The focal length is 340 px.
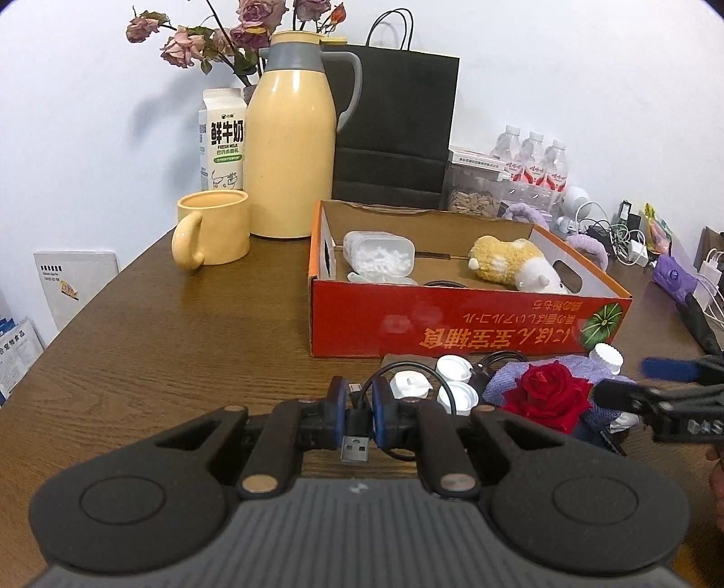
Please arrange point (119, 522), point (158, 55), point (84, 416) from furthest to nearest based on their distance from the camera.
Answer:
point (158, 55), point (84, 416), point (119, 522)

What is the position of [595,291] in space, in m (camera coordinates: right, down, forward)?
(0.276, -0.012, 0.328)

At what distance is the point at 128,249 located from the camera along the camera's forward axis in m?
0.75

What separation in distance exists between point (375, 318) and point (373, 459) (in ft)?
0.33

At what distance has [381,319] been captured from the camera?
0.25 m

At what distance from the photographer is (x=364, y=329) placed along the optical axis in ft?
0.83

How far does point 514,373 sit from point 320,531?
21.4 centimetres

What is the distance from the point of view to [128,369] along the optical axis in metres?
0.23

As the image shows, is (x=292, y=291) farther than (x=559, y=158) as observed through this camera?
No

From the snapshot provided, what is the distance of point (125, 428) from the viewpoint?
18.0 centimetres

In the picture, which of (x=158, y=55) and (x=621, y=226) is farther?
(x=621, y=226)

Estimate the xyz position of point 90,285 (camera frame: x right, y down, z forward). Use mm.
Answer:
(-821, -51, 791)

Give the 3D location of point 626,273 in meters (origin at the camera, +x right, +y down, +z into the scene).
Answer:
(0.577, -0.063, 0.562)

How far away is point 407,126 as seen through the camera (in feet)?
1.76

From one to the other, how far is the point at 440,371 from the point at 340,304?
0.09 meters

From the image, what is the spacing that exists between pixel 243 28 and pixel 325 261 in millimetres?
401

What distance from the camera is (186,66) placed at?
38.1cm

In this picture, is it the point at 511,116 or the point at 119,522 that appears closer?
the point at 119,522

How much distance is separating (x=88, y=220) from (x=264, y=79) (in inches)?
27.80

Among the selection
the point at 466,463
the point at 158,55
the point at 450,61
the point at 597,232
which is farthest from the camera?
the point at 597,232

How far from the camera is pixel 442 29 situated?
514 mm

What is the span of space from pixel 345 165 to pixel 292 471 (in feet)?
1.91

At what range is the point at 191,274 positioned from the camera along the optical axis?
0.37m
